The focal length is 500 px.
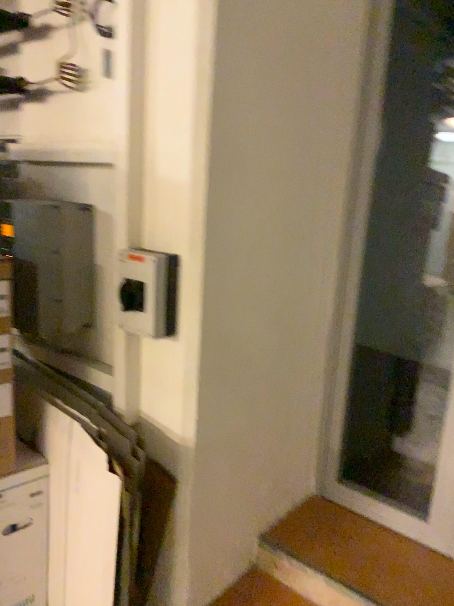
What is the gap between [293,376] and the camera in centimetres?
185

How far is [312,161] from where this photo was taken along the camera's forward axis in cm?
167

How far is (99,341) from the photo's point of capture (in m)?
1.73

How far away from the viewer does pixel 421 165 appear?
12.8 ft

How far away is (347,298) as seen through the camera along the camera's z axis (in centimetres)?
199

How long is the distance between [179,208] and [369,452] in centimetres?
166

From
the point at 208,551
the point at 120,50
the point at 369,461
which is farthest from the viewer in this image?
the point at 369,461

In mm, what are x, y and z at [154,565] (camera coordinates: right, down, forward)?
(-232, 862, 1613)

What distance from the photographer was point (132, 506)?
134cm

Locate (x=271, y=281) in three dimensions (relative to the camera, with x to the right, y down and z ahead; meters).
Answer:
(0.15, -0.05, 1.63)

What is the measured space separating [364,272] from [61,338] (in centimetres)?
185

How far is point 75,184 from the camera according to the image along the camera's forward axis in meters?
1.73

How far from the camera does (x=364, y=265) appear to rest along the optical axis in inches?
115

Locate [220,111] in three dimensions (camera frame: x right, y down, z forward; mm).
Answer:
(-16, -487, 1326)

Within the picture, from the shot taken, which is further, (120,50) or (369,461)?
(369,461)

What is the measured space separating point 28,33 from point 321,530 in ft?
7.06

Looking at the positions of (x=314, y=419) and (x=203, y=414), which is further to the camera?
(x=314, y=419)

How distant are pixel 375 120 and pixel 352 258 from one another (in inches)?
20.5

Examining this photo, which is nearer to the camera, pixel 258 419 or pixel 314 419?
pixel 258 419

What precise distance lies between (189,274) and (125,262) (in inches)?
11.2

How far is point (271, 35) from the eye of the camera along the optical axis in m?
1.39

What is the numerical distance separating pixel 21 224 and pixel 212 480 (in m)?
1.02

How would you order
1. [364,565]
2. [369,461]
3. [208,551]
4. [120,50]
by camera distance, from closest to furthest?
[120,50]
[208,551]
[364,565]
[369,461]
